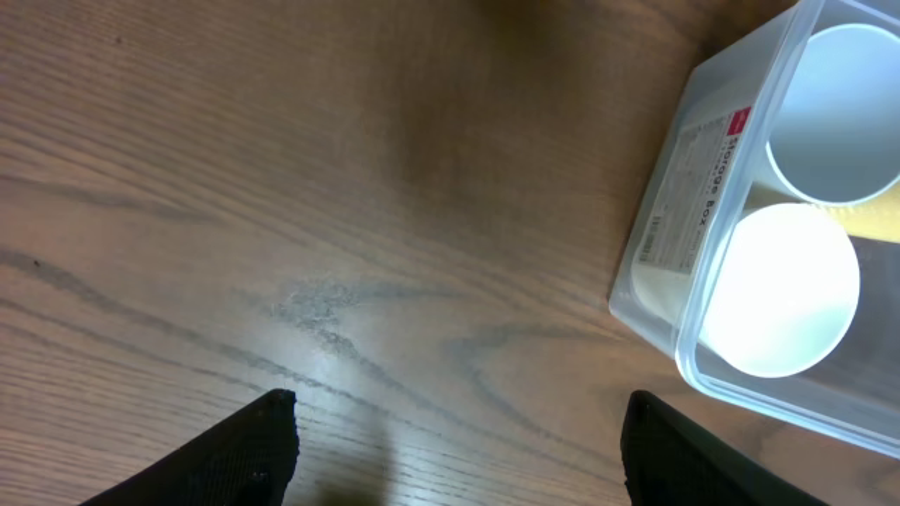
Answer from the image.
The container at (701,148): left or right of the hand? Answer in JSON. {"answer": "right"}
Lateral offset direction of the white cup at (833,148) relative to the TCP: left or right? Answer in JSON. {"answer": "right"}
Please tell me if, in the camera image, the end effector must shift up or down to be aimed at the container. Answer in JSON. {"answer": "up"}
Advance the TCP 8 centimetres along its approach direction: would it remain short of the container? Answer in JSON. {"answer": true}
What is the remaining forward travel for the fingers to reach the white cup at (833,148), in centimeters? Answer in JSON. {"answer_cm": 15.9}
